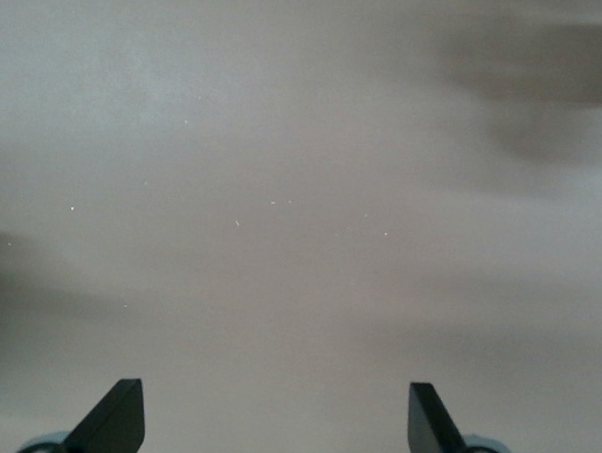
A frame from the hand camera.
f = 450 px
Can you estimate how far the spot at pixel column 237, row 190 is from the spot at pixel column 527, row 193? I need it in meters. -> 0.373
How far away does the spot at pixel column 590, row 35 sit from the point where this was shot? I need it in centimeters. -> 54.0
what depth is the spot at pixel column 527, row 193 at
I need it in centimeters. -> 57.2
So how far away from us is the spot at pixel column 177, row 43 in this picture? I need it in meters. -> 0.566
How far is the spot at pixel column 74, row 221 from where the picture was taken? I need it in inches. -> 23.9
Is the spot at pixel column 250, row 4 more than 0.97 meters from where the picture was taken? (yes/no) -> no
